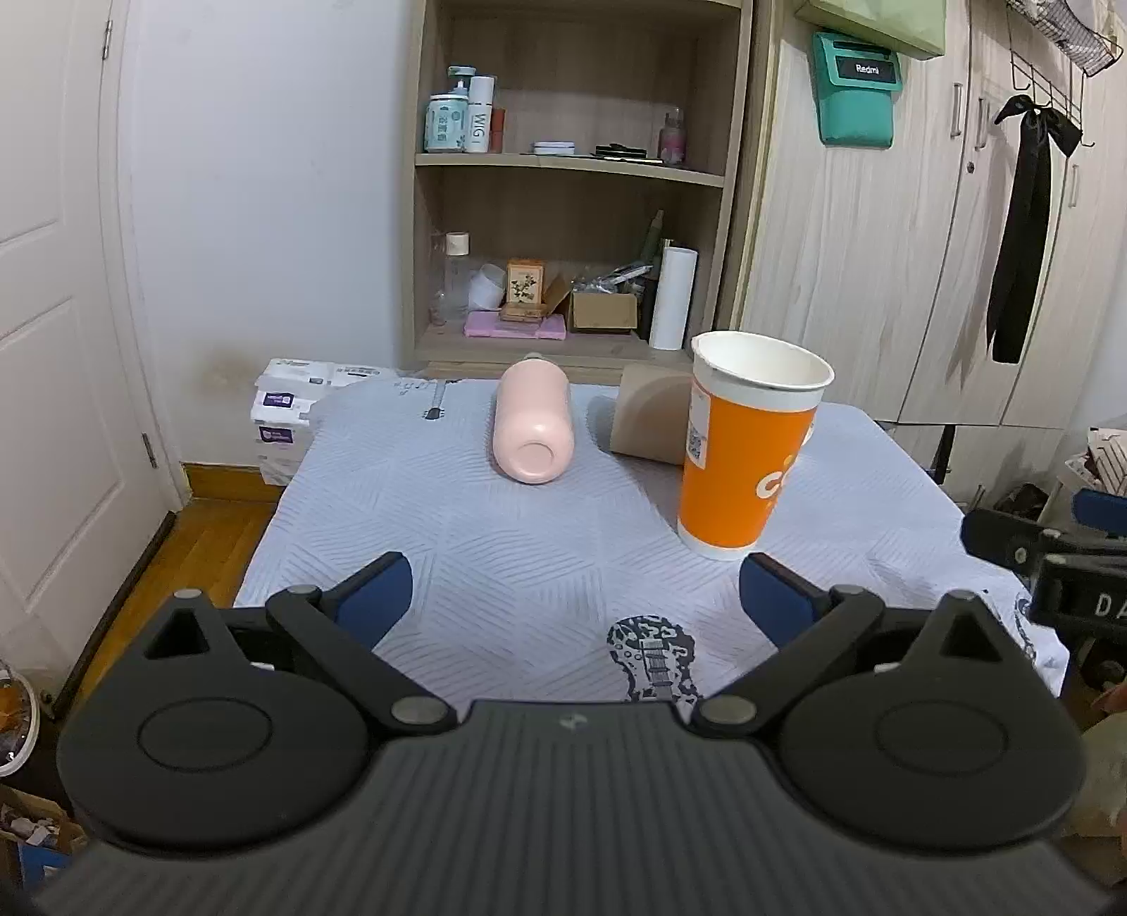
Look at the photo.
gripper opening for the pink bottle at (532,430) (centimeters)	6
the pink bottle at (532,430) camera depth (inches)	14
